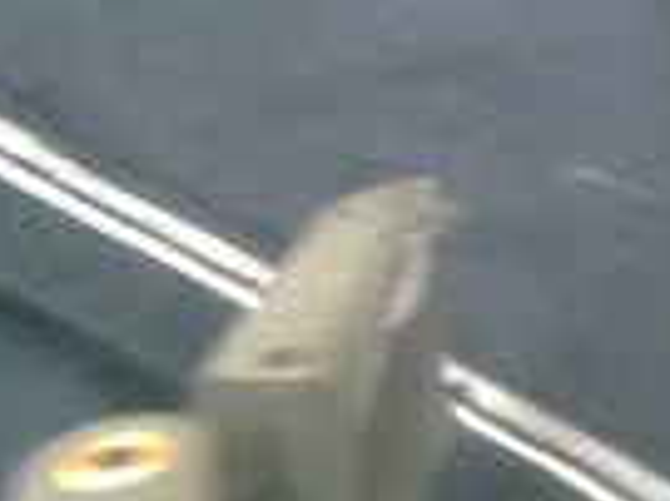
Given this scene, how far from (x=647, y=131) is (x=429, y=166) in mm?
35

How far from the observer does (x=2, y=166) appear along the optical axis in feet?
0.546

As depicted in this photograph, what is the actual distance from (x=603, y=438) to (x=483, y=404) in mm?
18

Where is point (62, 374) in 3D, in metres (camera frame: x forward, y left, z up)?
(0.155, 0.034, -0.016)

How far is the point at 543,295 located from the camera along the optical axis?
0.154 metres

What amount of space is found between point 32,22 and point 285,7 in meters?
0.040

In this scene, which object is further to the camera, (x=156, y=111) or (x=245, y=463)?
(x=156, y=111)

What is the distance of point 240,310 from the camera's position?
0.155 m

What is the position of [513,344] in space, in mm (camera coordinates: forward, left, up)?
(150, -25, -13)

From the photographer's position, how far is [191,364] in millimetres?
147

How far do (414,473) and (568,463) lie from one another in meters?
0.053

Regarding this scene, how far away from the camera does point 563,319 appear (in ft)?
0.500

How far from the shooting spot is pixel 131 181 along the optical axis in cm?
16.8

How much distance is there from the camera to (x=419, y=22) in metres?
0.182

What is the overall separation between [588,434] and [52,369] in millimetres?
72

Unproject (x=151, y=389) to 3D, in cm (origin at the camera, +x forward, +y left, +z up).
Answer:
(14.7, 2.2, -1.7)

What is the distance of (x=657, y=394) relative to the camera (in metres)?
0.148

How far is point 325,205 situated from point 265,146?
1.4cm

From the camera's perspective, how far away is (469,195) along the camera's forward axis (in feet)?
0.537
